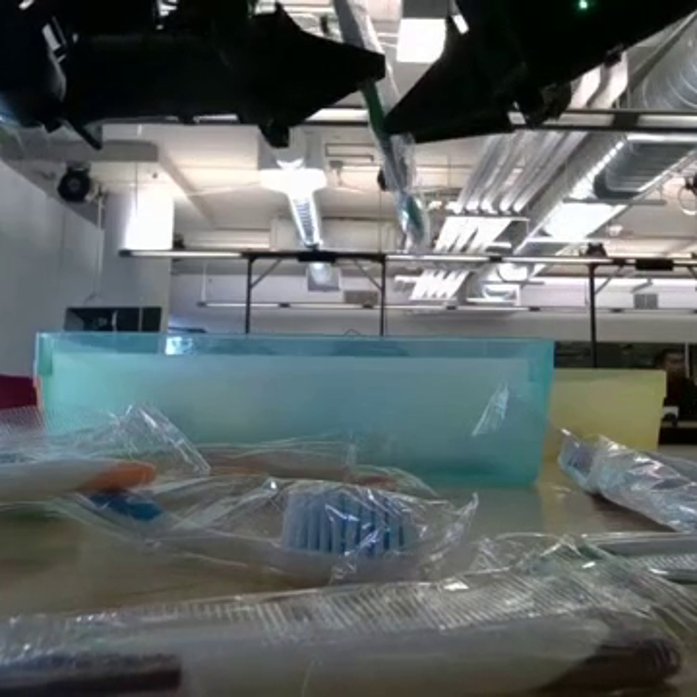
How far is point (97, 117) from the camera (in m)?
0.442
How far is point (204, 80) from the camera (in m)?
0.417
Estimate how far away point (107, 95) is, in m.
0.423
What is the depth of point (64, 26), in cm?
42.2
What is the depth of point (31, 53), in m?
0.408
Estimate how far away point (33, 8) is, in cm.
39.8
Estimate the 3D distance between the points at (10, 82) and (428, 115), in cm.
26.8
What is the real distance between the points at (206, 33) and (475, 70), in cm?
18.2
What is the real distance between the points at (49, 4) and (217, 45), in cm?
13.7
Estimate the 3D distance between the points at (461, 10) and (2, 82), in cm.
29.0
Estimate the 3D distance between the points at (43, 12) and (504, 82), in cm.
29.2
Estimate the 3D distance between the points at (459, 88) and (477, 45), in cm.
6.3
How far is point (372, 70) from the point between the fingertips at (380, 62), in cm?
1.1
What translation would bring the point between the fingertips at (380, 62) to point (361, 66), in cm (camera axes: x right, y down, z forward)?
-1.4, 0.7, -1.0
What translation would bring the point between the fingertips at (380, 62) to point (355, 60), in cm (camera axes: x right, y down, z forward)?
-1.7, 0.4, -1.2
